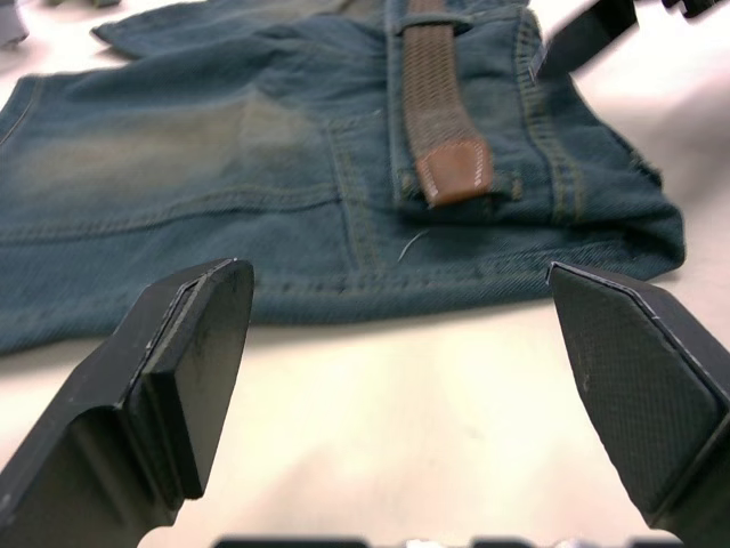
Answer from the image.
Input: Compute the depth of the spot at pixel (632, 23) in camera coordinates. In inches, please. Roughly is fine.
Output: 8 in.
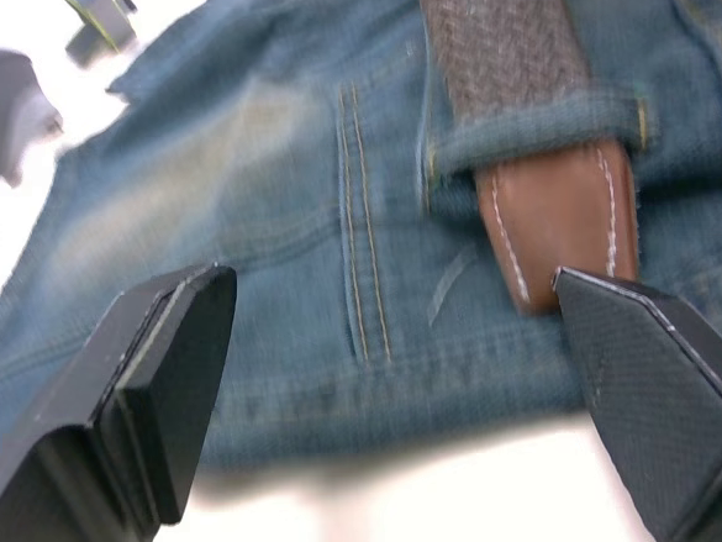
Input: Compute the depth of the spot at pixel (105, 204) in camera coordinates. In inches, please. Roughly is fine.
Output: 9 in.
